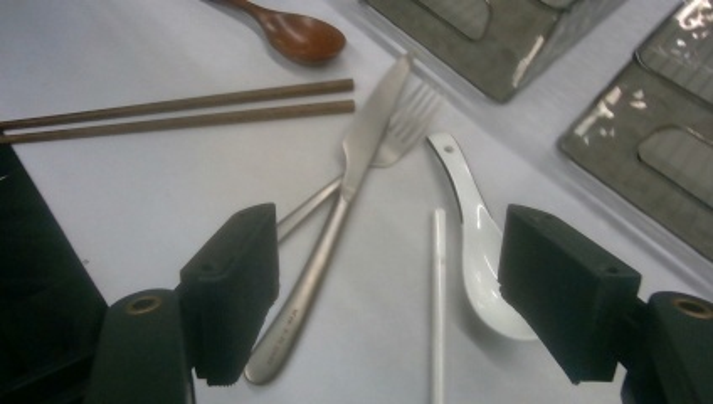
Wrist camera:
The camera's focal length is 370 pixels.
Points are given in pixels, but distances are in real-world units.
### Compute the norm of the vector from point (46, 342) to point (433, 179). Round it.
Approximately 26 centimetres.

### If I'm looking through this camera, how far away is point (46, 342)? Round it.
Approximately 23 centimetres.

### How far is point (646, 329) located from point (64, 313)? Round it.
Approximately 30 centimetres.

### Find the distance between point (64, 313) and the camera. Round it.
Approximately 24 centimetres.

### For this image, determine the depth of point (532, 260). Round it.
Approximately 9 centimetres.

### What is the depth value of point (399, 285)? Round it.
Approximately 20 centimetres.

